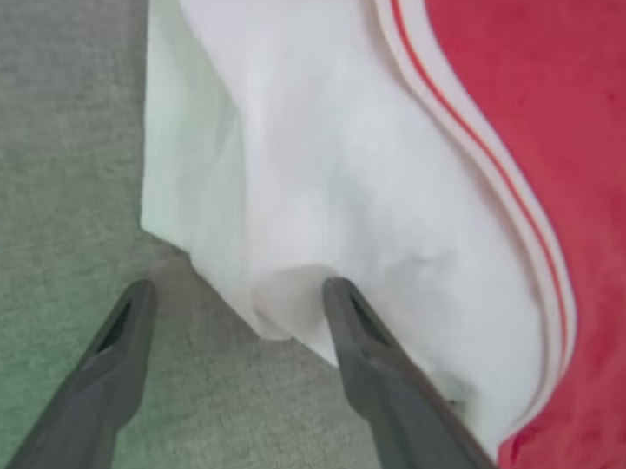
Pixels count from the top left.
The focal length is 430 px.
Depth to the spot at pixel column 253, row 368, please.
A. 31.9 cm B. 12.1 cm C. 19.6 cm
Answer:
B.
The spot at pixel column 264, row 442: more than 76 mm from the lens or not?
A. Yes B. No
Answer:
A.
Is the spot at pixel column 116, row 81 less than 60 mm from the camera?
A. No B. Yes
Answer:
A.
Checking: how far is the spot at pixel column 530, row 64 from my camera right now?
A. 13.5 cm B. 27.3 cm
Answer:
A.
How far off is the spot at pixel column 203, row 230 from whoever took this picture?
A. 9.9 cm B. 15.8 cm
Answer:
A.
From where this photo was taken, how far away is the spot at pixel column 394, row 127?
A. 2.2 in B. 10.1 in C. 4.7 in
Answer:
C.
